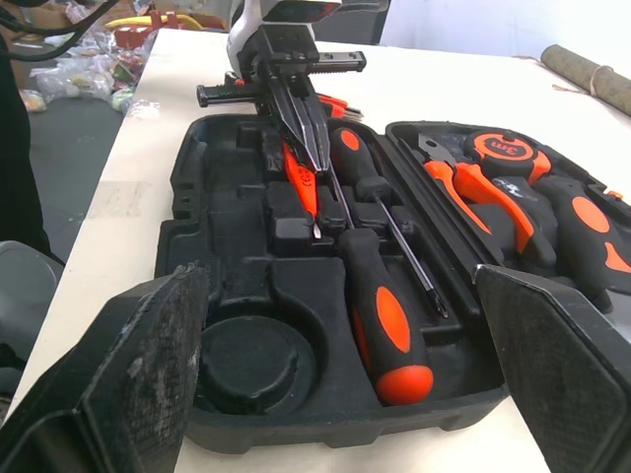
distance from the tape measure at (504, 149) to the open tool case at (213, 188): 0.235 m
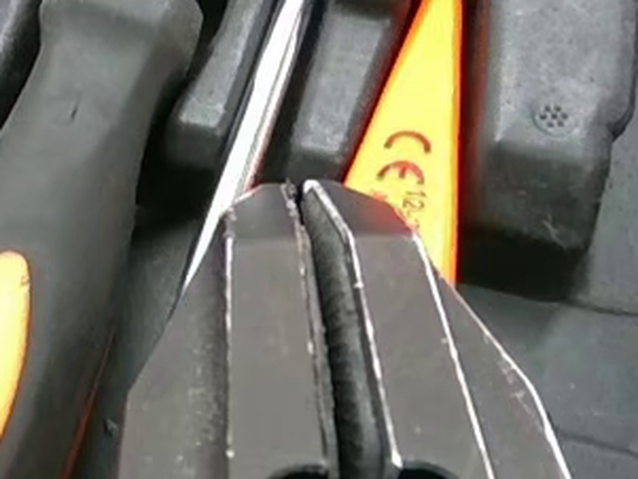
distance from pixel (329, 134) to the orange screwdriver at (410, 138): 0.010 m
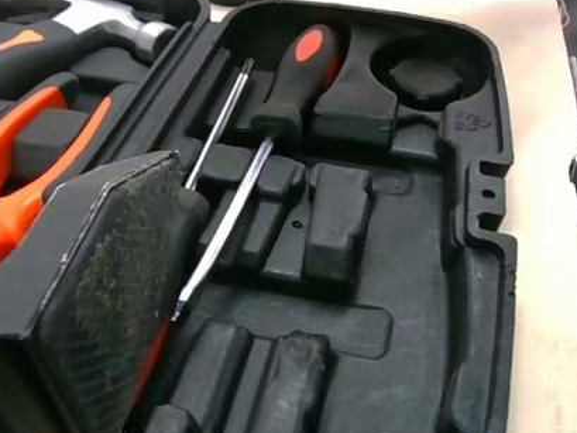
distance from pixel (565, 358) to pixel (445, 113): 0.112 m
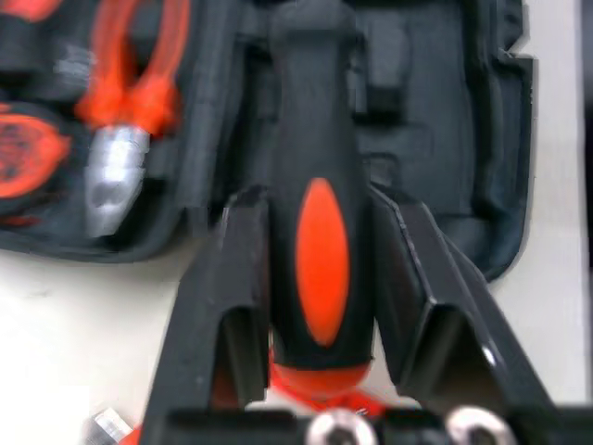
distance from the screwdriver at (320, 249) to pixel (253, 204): 0.017 m
